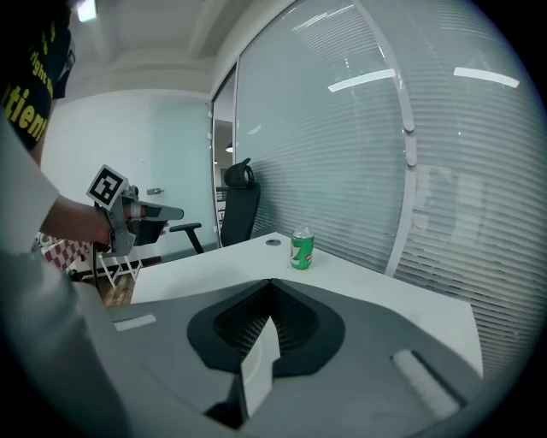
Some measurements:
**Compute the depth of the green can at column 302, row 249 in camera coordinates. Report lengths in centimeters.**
33.3 cm

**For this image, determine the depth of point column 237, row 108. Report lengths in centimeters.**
88.5 cm

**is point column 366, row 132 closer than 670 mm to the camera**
yep

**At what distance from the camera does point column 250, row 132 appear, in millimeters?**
792 mm

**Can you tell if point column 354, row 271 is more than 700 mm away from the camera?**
nope

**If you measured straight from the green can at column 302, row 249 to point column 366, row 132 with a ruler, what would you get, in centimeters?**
41.9 cm

